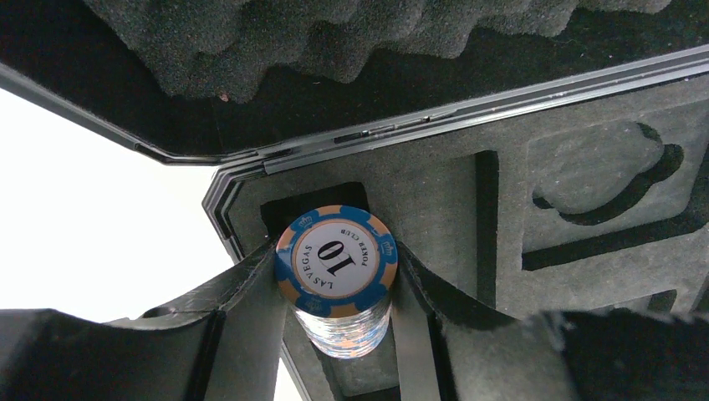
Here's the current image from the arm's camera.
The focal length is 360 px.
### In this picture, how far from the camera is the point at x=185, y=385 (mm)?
59 millimetres.

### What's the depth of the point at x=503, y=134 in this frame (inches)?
5.1 inches.

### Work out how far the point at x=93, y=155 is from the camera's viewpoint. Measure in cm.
16.7 centimetres.

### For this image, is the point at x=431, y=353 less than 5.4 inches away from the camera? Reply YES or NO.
YES.

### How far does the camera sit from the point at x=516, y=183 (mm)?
143 millimetres.

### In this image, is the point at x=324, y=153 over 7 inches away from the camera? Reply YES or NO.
NO.

